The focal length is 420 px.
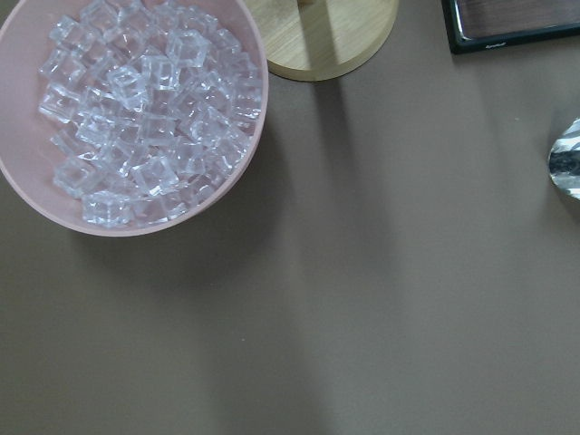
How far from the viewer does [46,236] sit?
383 millimetres

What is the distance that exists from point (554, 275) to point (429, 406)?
0.150 meters

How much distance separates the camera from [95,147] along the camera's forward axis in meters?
0.332

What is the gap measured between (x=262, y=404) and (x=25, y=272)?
245 millimetres

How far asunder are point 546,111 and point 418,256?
16.5 cm

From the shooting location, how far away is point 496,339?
1.138 ft

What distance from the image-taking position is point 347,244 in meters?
0.361

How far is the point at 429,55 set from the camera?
36.6 centimetres

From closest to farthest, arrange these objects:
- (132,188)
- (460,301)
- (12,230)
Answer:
(132,188) → (460,301) → (12,230)

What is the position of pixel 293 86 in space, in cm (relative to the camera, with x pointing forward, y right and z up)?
(37.4, 0.2, 11.6)

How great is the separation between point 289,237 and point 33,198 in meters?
0.194

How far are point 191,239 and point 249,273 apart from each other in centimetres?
6.0

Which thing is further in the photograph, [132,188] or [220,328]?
[220,328]

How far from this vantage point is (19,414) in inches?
14.70

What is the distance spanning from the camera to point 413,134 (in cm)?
36.3

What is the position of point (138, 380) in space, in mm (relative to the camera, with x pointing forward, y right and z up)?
(368, -134, -144)

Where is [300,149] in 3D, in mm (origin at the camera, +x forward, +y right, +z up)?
(370, 8, 59)

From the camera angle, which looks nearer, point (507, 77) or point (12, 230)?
point (507, 77)

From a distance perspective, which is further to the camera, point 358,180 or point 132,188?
point 358,180

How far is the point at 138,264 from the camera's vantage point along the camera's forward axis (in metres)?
0.374

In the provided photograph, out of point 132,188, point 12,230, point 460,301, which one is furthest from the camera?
point 12,230

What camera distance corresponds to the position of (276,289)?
36.4 cm

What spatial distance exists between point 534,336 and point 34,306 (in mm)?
434
